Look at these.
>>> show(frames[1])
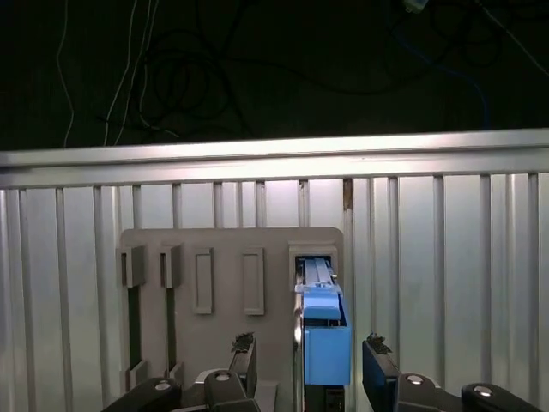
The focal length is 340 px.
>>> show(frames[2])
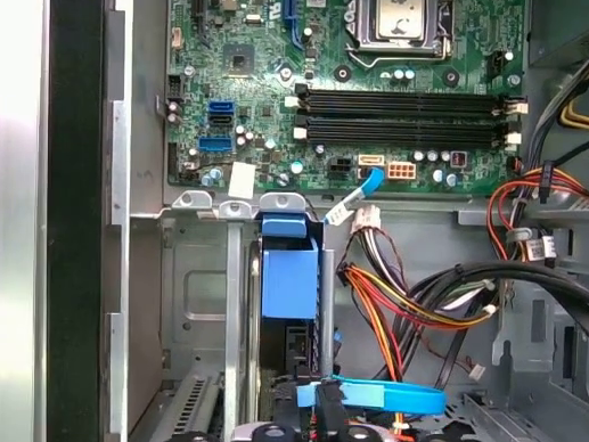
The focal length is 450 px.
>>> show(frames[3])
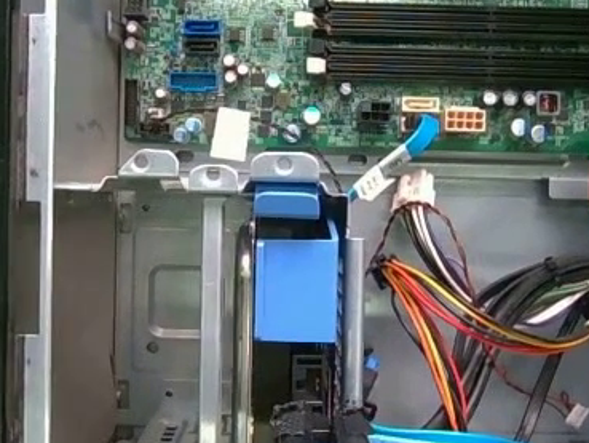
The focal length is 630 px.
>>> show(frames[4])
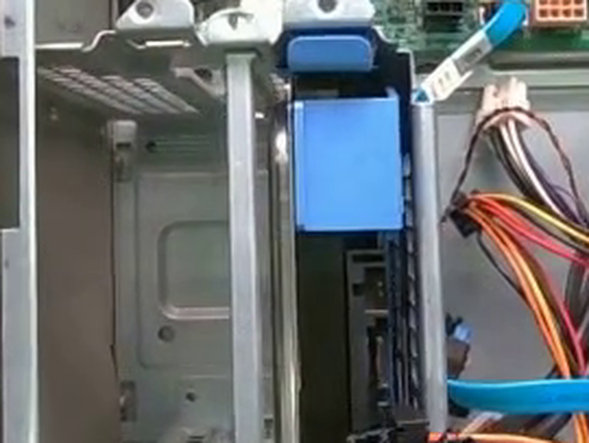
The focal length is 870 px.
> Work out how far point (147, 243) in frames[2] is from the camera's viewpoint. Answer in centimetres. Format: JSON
{"answer_cm": 28}
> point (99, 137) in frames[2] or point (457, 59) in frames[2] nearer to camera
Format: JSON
{"answer": "point (99, 137) in frames[2]"}
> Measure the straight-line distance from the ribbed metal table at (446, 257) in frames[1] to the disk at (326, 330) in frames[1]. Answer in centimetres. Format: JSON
{"answer_cm": 20}
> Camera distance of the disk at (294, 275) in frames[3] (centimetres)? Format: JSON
{"answer_cm": 16}
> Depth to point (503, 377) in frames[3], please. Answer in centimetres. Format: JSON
{"answer_cm": 32}
